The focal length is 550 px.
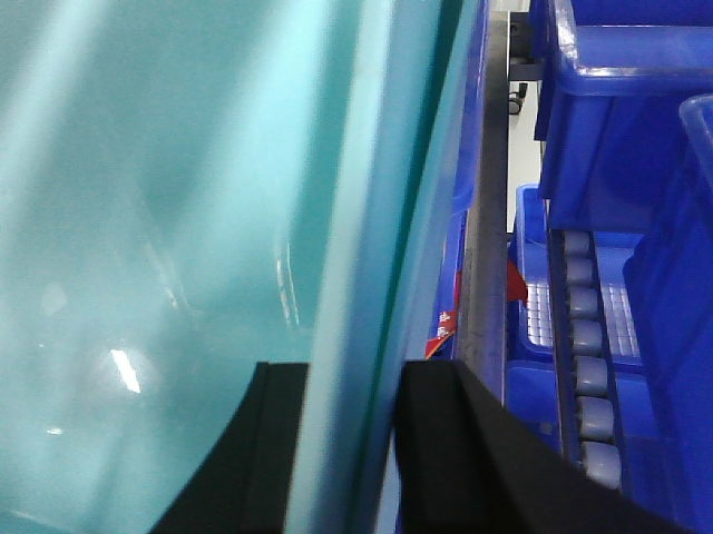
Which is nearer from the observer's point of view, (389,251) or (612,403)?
(389,251)

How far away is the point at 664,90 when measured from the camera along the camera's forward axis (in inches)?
15.83

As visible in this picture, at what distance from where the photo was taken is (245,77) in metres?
0.24

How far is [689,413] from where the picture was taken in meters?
0.35

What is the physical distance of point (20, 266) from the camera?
23.7cm

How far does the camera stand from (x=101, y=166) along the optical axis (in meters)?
0.24

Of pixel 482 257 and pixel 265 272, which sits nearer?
pixel 265 272

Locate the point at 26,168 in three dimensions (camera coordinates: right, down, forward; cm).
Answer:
(-14.1, -3.4, 23.9)

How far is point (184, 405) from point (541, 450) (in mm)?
192

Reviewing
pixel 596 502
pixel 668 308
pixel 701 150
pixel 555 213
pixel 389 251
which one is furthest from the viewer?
pixel 555 213

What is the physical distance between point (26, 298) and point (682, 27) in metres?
0.74

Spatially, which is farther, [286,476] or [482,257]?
[482,257]

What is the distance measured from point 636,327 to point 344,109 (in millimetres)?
345

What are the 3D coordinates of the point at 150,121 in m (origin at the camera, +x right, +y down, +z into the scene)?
(-0.087, -0.054, 0.237)

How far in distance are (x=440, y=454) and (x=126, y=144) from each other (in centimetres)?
20.4

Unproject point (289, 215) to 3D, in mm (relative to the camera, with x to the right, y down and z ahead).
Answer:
(-29, -15, 243)

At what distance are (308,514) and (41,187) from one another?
212mm

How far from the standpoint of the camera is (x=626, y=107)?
0.42 meters

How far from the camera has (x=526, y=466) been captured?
0.07 meters

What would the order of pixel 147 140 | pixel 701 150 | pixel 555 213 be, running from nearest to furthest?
pixel 147 140, pixel 701 150, pixel 555 213

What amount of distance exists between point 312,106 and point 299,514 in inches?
7.88

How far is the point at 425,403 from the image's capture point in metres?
0.10

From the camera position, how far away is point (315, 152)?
9.62 inches
